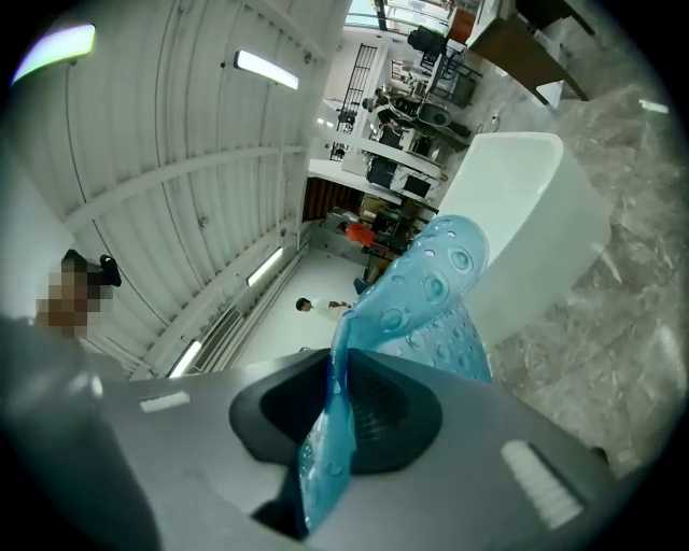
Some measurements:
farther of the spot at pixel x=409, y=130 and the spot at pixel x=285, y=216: spot at pixel x=285, y=216
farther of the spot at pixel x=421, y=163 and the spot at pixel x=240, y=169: spot at pixel x=421, y=163
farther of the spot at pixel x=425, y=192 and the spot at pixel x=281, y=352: spot at pixel x=281, y=352
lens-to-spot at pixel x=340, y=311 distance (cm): 286
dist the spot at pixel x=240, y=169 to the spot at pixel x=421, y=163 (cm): 306
